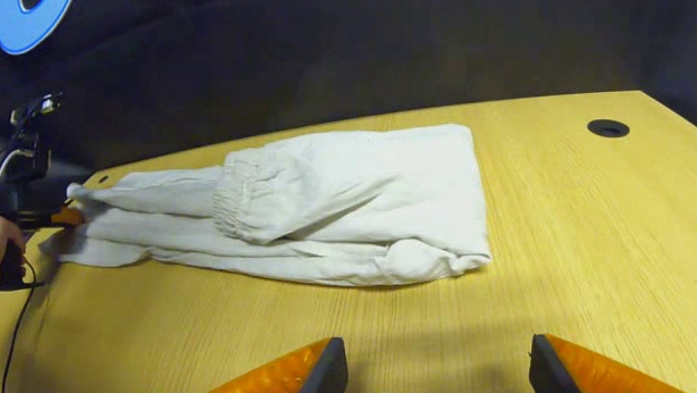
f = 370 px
<question>The spot at (213, 88) vs the wooden table located at (612, 282): is the first one nearer the camera?</question>
<answer>No.</answer>
<question>The gathered waistband located at (237, 193) vs the white trousers located at (339, 208): is the first one nearer the camera?</question>
<answer>No.</answer>
<question>The spot at (313, 136) vs the spot at (170, 74): is the first one nearer the camera?</question>
<answer>Yes.</answer>
